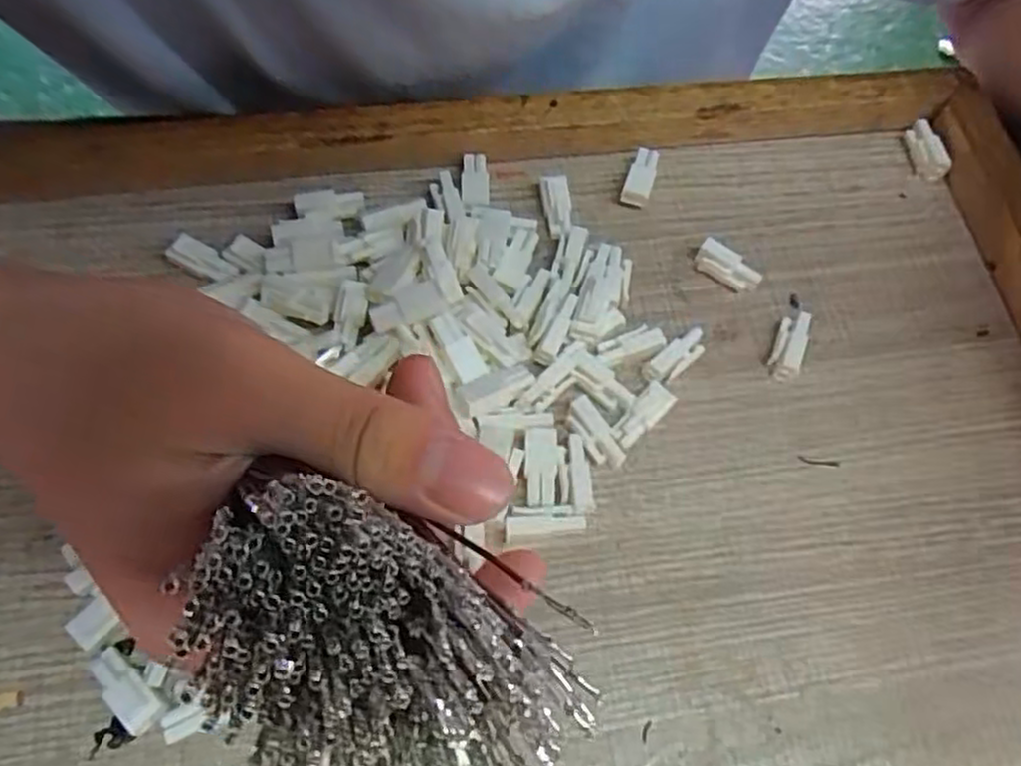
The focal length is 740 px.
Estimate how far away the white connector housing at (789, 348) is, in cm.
26.7
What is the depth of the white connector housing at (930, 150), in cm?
31.1
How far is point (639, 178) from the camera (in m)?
0.290
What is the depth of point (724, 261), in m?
0.275
